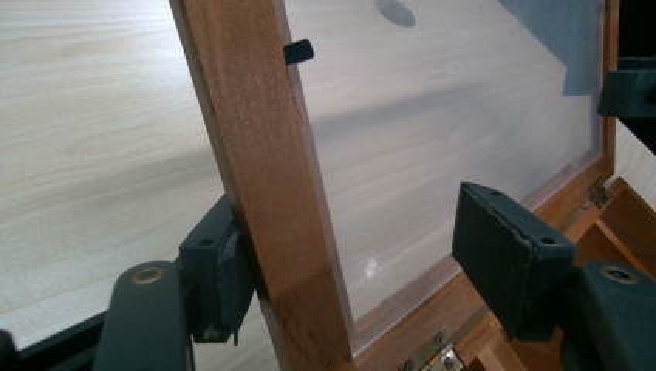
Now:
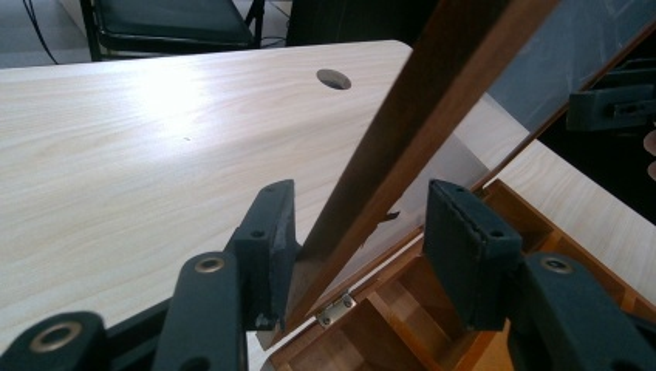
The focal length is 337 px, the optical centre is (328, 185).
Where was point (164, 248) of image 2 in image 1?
[157, 229]
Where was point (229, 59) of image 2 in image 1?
out of view
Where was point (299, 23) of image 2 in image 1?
out of view
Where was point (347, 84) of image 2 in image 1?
[409, 20]
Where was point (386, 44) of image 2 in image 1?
out of view
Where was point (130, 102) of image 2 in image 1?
[123, 0]
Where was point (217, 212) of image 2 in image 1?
hidden
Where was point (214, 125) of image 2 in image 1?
hidden
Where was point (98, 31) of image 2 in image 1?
out of view
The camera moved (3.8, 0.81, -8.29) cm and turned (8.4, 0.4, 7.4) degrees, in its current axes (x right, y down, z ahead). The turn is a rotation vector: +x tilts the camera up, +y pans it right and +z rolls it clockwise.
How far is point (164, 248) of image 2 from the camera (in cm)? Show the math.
In image 1: (157, 229)
Lens distortion: small
With the camera's turn undone = (157, 229) rotated by (-8.4, -0.4, -7.4) degrees = (158, 304)
Parallax in y = 304 - 248 = 56 px
Pixels from centre = 304 - 185 = 119 px
Depth = (focal length · move down - pixels from centre · move ahead) / parallax = (337 · 0.81 - 119 · (-8.29)) / 56 = (272.97 - (-986.51)) / 56 = 1259.48 / 56 = 22.5 cm
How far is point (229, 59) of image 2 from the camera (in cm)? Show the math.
In image 1: out of view, so can't triangulate
Estimated depth ≈ 40.6 cm
